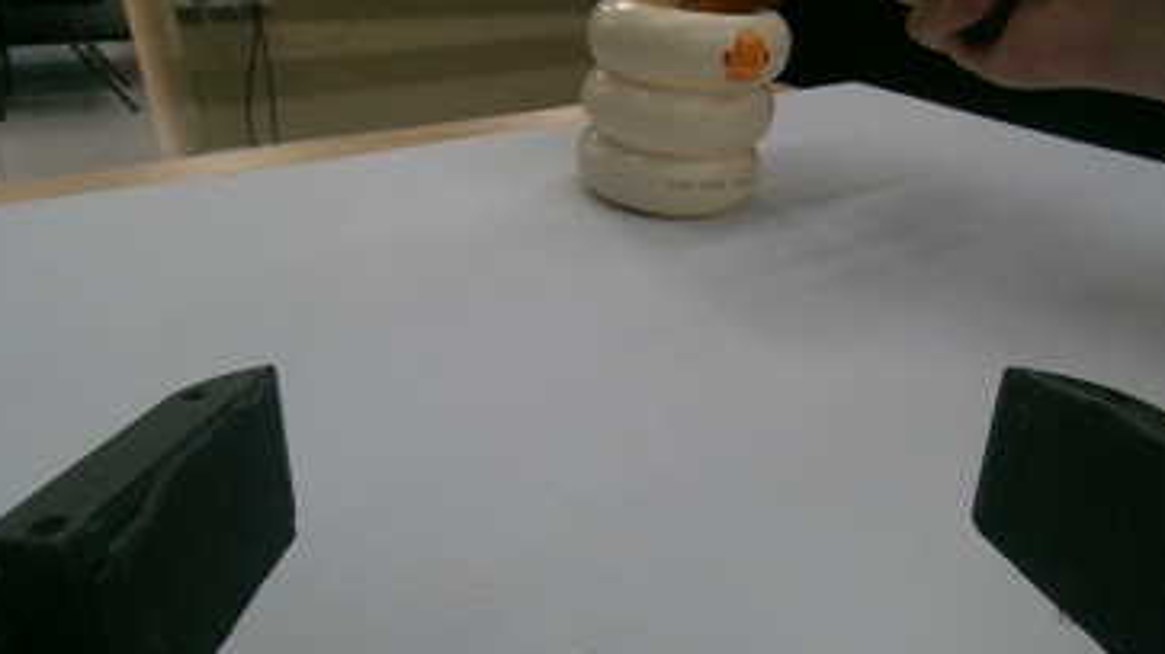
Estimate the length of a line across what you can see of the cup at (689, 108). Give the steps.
Actual size ≈ 9.9 cm
Edges: (581, 92), (768, 121)
Apparent size = √((768 − 581)² + (121 − 92)²) = 189 px
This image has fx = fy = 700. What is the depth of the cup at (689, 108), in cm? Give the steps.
Depth = focal length × actual size / apparent size = 700 × 9.9 / 189 = 36.7 cm
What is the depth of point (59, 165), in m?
2.204
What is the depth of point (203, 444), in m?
0.073
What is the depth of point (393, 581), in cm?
17.6
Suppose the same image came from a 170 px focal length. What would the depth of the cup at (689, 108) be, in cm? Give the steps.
Depth = focal length × actual size / apparent size = 170 × 9.9 / 189 = 8.9 cm
